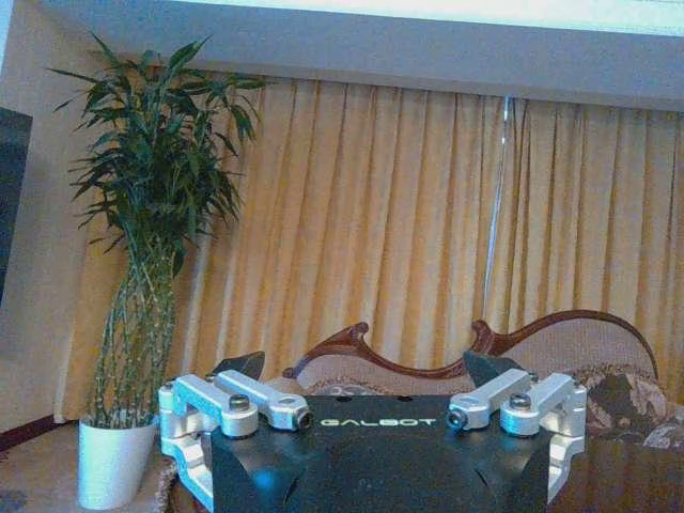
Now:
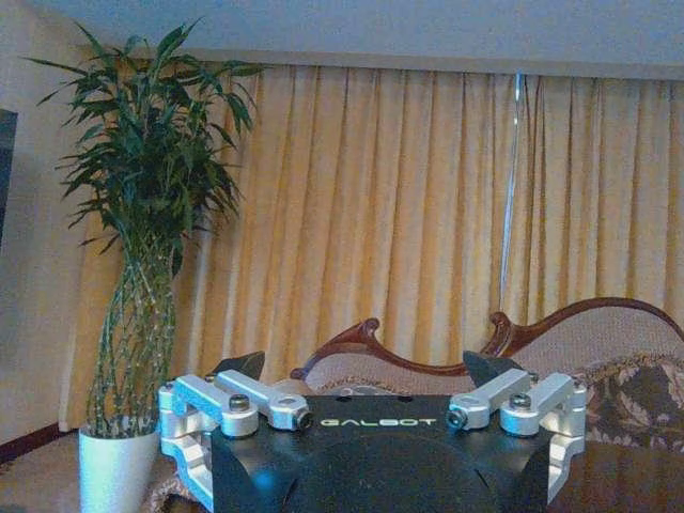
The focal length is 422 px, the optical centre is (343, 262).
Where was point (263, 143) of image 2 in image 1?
[263, 152]
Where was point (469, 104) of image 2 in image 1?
[460, 123]
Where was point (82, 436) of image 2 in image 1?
[83, 426]
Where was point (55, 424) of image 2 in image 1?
[50, 416]
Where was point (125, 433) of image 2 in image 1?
[124, 424]
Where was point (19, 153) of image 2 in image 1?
[32, 155]
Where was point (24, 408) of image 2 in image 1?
[22, 399]
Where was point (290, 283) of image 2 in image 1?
[284, 287]
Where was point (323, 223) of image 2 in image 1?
[318, 231]
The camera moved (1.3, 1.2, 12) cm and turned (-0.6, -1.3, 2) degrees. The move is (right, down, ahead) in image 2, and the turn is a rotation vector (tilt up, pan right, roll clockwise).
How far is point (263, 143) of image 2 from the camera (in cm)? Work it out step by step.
Match in image 1: (263, 152)
Lens distortion: small
Corrected for the turn = (263, 152) rotated by (0.6, 1.3, -2) degrees = (269, 150)
Shift in y = 150 - 143 = 7 px, too small to triangulate
Depth by eye ≈ 254.9 cm
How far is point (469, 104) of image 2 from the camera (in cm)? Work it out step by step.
Match in image 1: (460, 123)
Lens distortion: small
Corrected for the turn = (460, 123) rotated by (0.6, 1.3, -2) degrees = (466, 113)
Shift in y = 113 - 104 = 9 px, too small to triangulate
Depth by eye ≈ 246.9 cm
